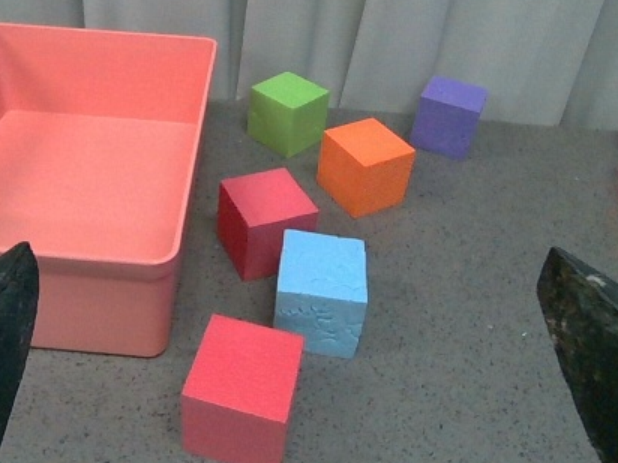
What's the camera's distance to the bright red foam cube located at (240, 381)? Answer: 33.4 cm.
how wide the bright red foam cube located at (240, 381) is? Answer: Around 5.9 cm across.
